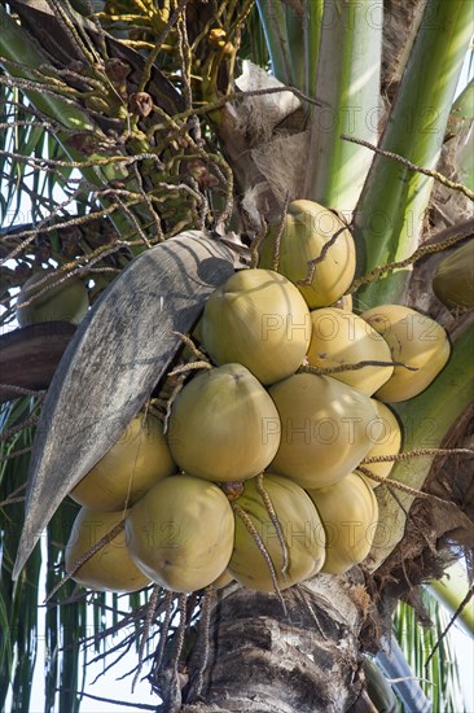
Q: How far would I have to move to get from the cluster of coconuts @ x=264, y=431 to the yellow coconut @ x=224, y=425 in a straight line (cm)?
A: Approx. 7.0 cm
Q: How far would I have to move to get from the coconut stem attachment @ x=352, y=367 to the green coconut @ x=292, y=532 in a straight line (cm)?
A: Approx. 31.0 cm
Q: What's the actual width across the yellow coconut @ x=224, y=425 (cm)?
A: Approx. 19.6 cm
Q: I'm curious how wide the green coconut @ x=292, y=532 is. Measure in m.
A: Approx. 0.152 m
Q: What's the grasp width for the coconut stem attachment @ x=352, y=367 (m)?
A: Approx. 0.012 m
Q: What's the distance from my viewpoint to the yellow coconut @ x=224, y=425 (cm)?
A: Approx. 256.9 cm
